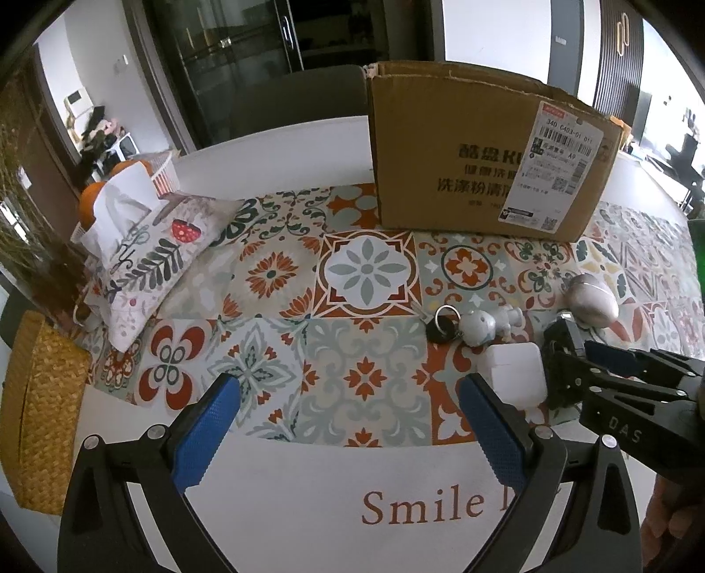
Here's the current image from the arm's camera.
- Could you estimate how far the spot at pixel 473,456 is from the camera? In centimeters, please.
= 14.5
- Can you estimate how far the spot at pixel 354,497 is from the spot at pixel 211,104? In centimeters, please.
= 181.7
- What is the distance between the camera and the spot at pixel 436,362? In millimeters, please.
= 187
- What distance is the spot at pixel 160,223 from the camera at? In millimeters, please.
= 239
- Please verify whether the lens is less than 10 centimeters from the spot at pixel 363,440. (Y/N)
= N
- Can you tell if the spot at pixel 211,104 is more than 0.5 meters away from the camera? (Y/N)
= Y
